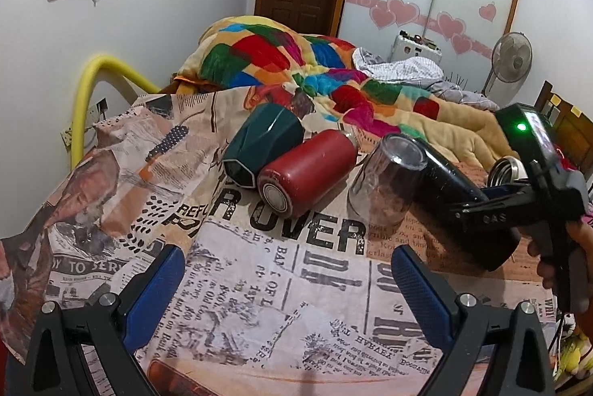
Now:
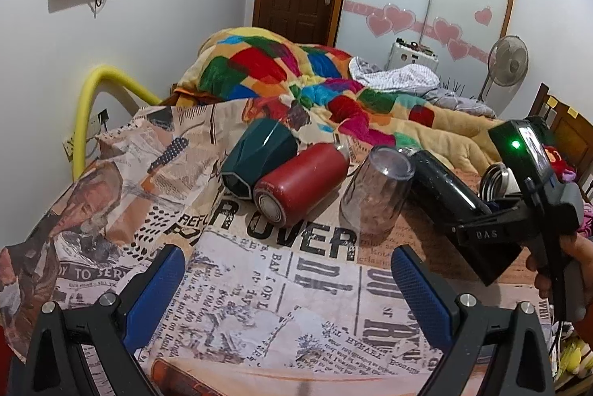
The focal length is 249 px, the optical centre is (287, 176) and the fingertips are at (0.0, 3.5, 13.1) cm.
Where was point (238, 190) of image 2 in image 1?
[241, 179]
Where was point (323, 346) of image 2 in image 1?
[331, 346]
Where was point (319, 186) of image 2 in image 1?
[327, 174]
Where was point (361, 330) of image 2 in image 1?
[371, 329]
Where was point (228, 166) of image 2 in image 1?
[230, 153]
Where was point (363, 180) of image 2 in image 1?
[374, 169]
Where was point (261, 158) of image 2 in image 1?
[266, 144]
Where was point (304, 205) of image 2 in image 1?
[312, 195]
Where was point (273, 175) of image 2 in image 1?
[279, 162]
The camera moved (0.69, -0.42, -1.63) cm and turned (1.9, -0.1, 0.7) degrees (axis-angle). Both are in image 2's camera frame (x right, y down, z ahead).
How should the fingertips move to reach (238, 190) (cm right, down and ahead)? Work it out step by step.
Match in image 1: (241, 179)
Lens distortion: small
Corrected for the turn = (241, 179) rotated by (-1.9, 0.1, -0.7) degrees = (241, 188)
Parallax in x = 241 − 238 = 3 px, too small to triangulate
Estimated depth ≈ 28.4 cm
Right of the camera = (x − centre x) × depth ÷ focal length = (238 − 287) × 28.4 ÷ 249 = -5.6 cm
Down from the camera = (y − centre y) × depth ÷ focal length = (190 − 176) × 28.4 ÷ 249 = 1.6 cm
From the fingertips = (right, down, depth) − fingertips = (-5.6, 1.6, 28.4) − (0.0, 3.5, 13.1) = (-5.6, -1.9, 15.3) cm
Between the fingers? no
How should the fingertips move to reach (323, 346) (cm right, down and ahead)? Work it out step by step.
Match in image 1: (331, 346)
Lens distortion: too large to triangulate
Estimated depth ≈ 17.9 cm
Right of the camera ≈ 3.2 cm
Down from the camera ≈ 14.9 cm
From the fingertips = (right, down, depth) − fingertips = (3.2, 14.9, 17.9) − (0.0, 3.5, 13.1) = (3.2, 11.4, 4.8) cm
Between the fingers? no
